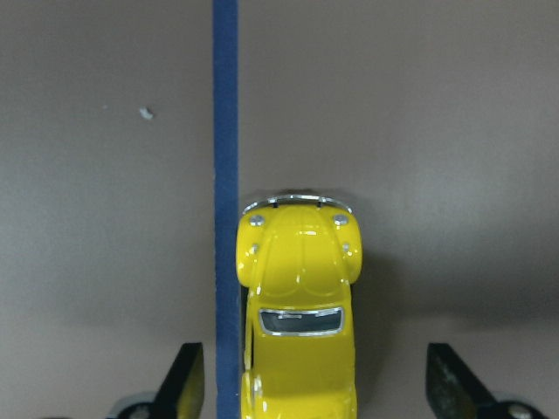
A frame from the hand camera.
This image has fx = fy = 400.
TCP correction for the yellow beetle car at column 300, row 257	0.6 cm to the left, then 4.3 cm up
